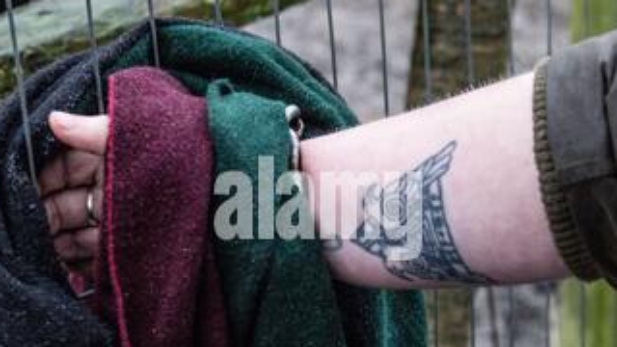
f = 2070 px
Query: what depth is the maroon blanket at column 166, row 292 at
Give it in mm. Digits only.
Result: 995
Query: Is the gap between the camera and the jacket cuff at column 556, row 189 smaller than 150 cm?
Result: yep
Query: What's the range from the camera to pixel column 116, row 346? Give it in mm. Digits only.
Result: 1001
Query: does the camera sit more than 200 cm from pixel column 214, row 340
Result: nope
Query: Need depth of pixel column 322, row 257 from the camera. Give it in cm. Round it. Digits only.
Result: 102
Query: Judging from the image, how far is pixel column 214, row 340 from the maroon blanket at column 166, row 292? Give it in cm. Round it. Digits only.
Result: 4
